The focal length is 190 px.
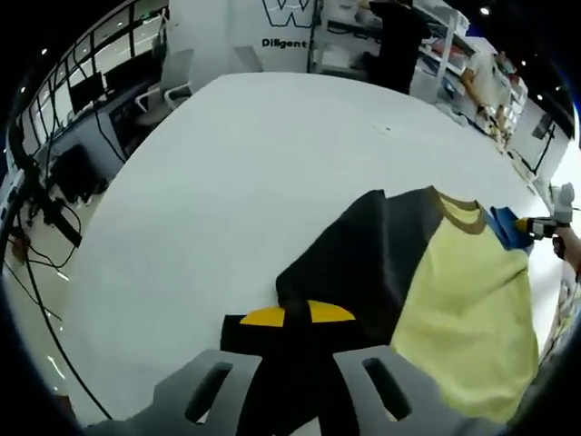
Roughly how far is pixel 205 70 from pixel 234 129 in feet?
6.71

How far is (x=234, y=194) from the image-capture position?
0.19 m

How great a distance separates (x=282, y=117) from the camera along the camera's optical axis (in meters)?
0.32

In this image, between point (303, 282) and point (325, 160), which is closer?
point (303, 282)

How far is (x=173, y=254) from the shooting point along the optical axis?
0.468ft

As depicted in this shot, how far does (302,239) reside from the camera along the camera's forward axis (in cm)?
16.4

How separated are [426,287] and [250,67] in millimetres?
1852

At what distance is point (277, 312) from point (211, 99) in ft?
1.71

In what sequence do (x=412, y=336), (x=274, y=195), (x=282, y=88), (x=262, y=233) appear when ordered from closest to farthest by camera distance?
(x=412, y=336), (x=262, y=233), (x=274, y=195), (x=282, y=88)

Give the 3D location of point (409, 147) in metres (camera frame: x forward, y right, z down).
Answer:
(0.303, 0.218, -0.133)

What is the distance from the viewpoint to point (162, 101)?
3.957 feet

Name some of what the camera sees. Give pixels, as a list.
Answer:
- garment (472, 318)

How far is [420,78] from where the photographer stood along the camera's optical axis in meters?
1.40

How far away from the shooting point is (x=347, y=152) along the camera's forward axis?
0.26 metres

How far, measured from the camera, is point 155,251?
5.60 inches

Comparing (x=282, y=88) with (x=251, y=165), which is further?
(x=282, y=88)

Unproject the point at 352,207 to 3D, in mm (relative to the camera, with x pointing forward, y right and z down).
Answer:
(162, 50, -9)

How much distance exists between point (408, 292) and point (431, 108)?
1.05 meters
